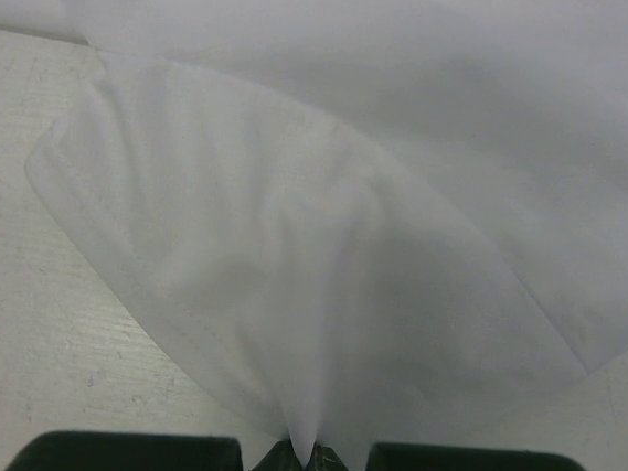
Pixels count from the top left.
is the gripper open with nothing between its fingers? no, it's pinching some cloth
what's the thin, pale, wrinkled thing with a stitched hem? a piece of white fabric, likely a shirt sleeve
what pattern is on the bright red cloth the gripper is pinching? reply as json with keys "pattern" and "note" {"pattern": "none", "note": "the cloth is plain white, not bright red"}
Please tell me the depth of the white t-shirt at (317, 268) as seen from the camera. 13.1 centimeters
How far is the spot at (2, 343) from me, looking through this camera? 13.8 centimeters
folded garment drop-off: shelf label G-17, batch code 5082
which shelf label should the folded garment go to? G-17
